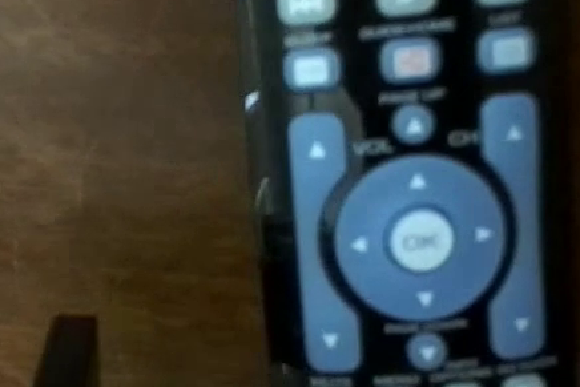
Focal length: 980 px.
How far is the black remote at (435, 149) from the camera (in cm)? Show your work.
Real span ~ 4.7 cm
Opposite edges: (253, 155), (565, 146)
Apparent span = sqrt((565 - 253)**2 + (155 - 146)**2) = 312 px
Depth = focal length * real span / apparent span = 980 * 4.7 / 312 = 14.8 cm
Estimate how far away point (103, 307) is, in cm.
18.5
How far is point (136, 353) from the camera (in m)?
0.187
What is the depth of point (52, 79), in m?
0.176
